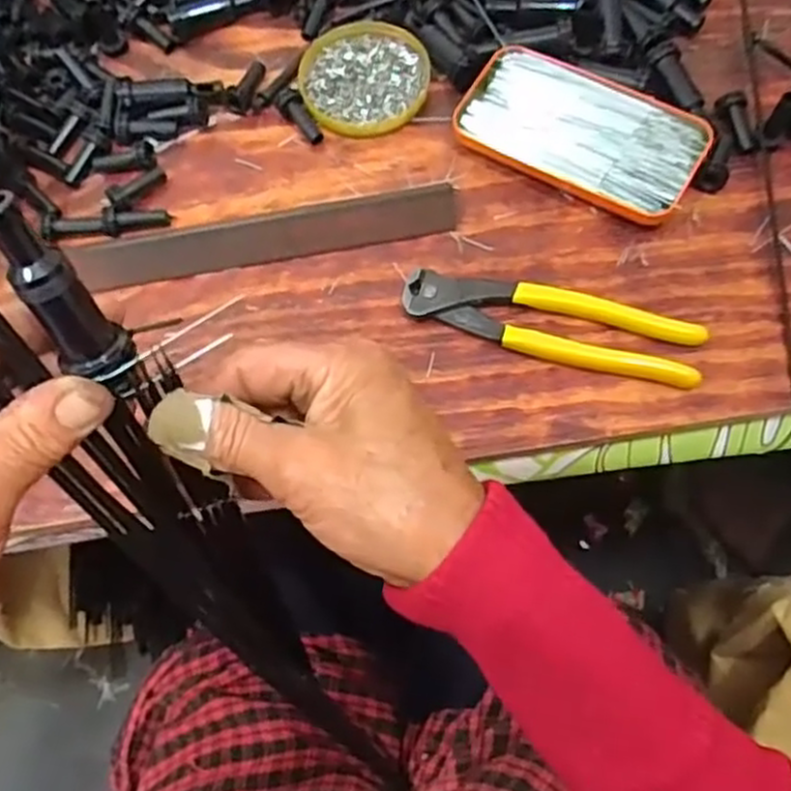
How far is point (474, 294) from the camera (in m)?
0.425
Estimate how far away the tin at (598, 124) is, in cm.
46.7
